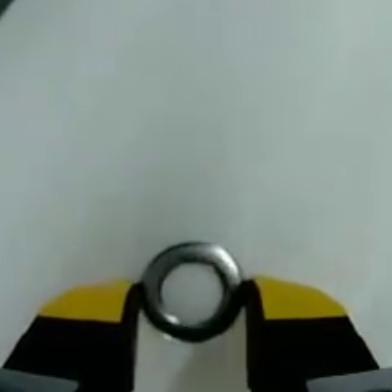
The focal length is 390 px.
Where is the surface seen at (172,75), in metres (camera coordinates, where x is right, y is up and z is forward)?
(-0.009, 0.048, 0.148)

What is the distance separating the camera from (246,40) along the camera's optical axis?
152 mm

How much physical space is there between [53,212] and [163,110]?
0.06 meters

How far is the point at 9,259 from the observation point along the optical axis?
0.13 metres

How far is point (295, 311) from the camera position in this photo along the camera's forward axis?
9.2 centimetres

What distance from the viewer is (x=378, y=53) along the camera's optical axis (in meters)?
0.15

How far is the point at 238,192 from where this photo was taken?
140mm

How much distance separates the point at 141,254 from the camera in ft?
0.44

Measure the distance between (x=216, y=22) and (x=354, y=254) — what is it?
0.11m

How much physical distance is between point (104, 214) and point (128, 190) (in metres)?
0.01

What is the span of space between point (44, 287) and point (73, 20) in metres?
0.11

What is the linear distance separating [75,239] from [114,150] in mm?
36

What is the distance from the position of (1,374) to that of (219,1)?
0.527 ft

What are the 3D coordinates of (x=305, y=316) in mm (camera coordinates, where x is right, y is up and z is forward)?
(27, -30, 90)

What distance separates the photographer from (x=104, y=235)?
13.6 cm

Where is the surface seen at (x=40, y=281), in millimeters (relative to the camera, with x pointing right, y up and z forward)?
(-56, -33, 133)

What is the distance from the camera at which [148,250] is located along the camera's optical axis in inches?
5.33

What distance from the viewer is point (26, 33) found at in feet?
0.50
